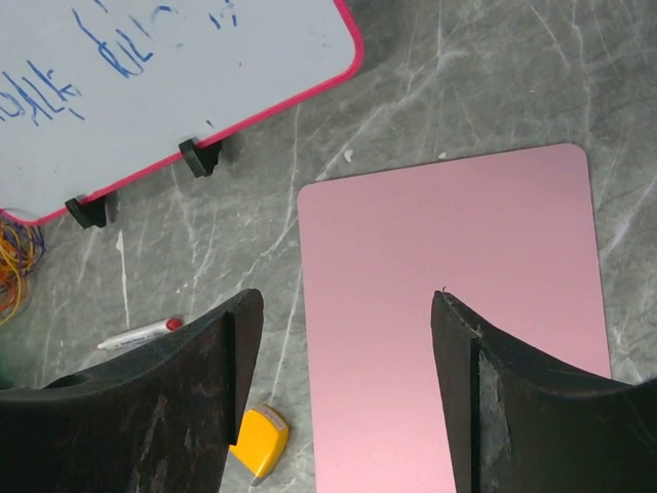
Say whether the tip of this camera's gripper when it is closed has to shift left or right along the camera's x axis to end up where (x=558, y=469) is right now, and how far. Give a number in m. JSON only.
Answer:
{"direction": "right", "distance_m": 0.024}

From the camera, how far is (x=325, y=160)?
0.37 m

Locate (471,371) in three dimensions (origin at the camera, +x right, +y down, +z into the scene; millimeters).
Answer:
(29, 26, 89)

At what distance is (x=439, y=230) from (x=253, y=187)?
0.17 m

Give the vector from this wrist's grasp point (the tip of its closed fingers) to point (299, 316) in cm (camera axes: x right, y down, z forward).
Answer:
(-3.0, 4.0, 22.4)

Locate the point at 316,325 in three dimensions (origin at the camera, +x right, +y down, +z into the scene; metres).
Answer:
(-0.009, 0.064, 0.365)

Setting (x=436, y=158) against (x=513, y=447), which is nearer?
(x=513, y=447)

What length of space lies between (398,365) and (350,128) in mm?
190

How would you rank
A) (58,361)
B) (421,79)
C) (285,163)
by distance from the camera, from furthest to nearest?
(58,361) → (285,163) → (421,79)

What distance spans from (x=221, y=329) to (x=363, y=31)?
12.64 inches

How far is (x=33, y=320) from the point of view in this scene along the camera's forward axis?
0.53 m

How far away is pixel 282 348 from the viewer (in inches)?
14.94

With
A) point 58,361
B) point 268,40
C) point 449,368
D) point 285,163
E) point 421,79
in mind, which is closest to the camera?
point 449,368

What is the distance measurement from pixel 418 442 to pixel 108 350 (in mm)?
328

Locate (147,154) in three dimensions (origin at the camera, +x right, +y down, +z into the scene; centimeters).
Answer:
(-15.7, -8.0, 40.0)

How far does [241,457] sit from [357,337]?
13.8 cm

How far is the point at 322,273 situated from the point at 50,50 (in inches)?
10.23

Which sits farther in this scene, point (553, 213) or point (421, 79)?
point (421, 79)

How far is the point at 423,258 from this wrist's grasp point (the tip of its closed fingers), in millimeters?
190

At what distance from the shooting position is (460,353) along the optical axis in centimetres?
10.1

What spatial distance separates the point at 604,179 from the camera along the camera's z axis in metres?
0.28

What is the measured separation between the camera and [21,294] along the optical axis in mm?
535

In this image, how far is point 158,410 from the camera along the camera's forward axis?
3.01 inches

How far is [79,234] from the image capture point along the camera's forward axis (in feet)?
1.63

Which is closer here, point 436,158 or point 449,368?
point 449,368

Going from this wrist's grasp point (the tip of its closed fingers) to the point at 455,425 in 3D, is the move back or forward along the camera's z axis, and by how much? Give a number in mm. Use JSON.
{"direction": "back", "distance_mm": 41}

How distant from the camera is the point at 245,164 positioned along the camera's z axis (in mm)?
405
